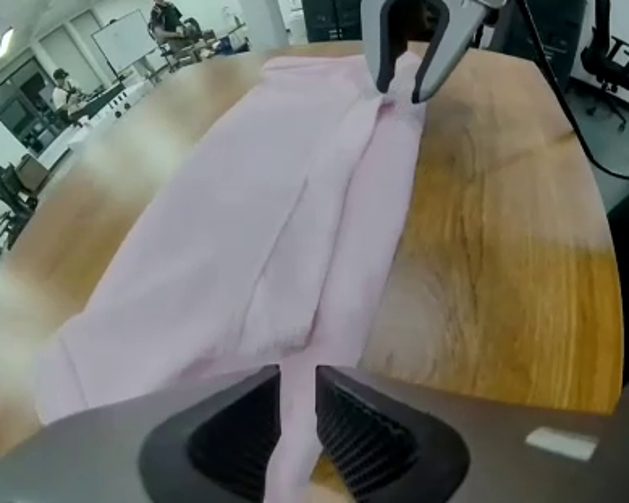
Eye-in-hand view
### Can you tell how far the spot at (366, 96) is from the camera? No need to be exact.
The camera is separated from the spot at (366, 96) by 11 in.

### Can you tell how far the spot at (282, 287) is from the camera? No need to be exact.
The camera is separated from the spot at (282, 287) by 7 in.

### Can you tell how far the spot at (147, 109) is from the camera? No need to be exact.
The camera is separated from the spot at (147, 109) by 19 in.

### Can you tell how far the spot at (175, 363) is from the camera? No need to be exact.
The camera is separated from the spot at (175, 363) by 6 in.

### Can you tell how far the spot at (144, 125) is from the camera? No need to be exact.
The camera is separated from the spot at (144, 125) by 16 in.

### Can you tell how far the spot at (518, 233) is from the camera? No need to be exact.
The camera is separated from the spot at (518, 233) by 7 in.

